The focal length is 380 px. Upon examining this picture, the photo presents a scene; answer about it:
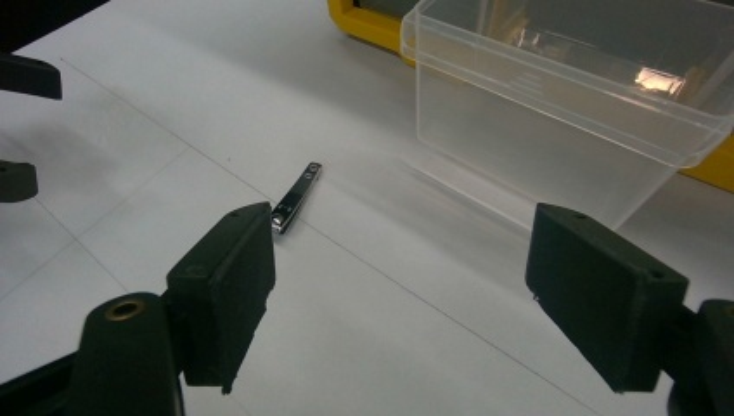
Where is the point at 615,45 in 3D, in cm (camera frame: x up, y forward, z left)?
(10.5, 24.3, -16.2)

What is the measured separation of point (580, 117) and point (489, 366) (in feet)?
0.384

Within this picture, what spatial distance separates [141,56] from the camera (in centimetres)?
33.4

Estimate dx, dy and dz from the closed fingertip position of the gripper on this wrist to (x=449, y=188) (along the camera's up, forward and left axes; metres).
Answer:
(0.019, 0.119, -0.042)

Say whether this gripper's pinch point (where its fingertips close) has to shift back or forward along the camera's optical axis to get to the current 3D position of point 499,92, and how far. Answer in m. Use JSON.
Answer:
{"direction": "forward", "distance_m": 0.032}

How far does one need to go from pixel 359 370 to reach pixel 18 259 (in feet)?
0.723

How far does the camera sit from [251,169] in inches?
10.00

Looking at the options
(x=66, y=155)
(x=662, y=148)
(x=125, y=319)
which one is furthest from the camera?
(x=66, y=155)

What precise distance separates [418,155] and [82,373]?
0.217 m

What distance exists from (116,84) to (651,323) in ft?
1.253

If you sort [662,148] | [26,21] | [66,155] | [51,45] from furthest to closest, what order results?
[26,21] → [51,45] → [66,155] → [662,148]

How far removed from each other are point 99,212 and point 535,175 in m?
0.265

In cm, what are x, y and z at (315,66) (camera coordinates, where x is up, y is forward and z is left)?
(11.5, 30.7, 4.1)

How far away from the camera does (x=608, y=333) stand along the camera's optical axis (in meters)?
0.075

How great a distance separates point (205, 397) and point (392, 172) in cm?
16.1

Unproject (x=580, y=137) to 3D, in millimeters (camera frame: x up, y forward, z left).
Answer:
(29, 153, -88)

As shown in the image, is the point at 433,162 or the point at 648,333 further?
the point at 433,162

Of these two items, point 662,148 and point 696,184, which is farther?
point 696,184

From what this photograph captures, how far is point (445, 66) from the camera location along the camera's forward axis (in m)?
0.154

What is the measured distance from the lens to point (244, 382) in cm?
18.3

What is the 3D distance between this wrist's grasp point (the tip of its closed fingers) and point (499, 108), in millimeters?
91

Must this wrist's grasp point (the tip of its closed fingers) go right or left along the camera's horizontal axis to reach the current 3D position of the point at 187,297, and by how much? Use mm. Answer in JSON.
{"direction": "left", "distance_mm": 40}

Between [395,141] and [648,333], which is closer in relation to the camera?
[648,333]

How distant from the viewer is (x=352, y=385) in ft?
0.585

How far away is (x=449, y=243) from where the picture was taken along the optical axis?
212 mm

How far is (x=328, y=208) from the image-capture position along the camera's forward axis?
0.231m

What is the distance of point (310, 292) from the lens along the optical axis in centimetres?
20.4
